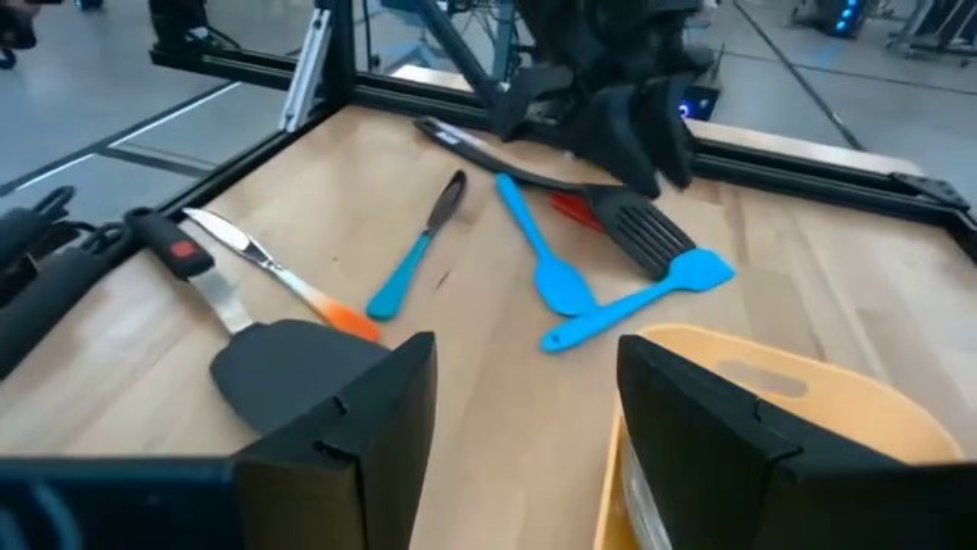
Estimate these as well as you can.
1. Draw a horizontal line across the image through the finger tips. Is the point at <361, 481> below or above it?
Below
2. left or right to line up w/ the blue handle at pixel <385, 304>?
Left
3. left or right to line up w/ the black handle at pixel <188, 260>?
Left
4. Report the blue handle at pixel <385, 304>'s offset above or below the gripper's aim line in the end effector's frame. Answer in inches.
Down 3.6 inches
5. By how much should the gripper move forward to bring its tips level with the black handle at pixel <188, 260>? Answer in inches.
8.6 inches
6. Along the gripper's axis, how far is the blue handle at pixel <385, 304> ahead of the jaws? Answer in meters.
0.228 meters
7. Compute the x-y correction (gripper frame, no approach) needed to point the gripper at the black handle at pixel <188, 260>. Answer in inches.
Left 8.4 inches, then down 2.1 inches
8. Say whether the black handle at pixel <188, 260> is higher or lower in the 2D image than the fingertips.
Higher
